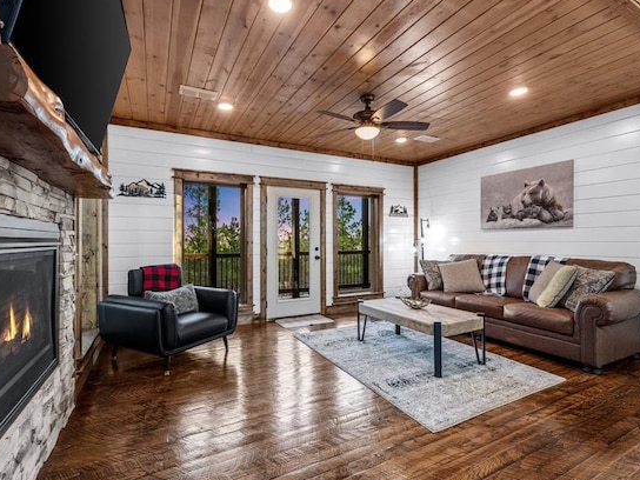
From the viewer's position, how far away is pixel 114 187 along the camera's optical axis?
4.43m

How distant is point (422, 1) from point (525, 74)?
5.13 ft

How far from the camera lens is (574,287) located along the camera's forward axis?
12.1 feet

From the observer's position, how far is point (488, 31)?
8.41ft

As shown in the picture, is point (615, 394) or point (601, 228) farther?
point (601, 228)

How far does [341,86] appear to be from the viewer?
3.52 m

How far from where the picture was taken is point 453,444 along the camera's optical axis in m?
2.12

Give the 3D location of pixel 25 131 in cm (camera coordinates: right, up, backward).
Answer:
(-89, 33, -111)

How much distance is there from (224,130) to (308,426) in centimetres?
392

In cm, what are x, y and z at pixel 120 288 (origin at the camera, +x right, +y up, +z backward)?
(-244, -60, -452)

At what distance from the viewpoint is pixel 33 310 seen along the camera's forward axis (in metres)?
1.90

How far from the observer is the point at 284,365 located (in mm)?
3456

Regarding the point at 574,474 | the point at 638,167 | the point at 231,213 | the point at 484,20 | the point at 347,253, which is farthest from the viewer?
the point at 347,253

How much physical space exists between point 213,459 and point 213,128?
158 inches

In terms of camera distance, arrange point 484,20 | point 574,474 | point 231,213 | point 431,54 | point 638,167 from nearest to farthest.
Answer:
point 574,474, point 484,20, point 431,54, point 638,167, point 231,213

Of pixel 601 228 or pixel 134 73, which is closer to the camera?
pixel 134 73

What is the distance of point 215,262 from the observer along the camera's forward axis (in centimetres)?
555

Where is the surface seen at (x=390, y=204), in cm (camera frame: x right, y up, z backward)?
(124, 64, -646)

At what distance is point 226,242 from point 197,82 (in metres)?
2.63

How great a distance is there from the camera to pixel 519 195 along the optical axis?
4914mm

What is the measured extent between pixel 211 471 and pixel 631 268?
13.8ft

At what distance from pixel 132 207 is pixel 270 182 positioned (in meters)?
1.83

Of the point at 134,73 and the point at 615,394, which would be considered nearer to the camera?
the point at 615,394
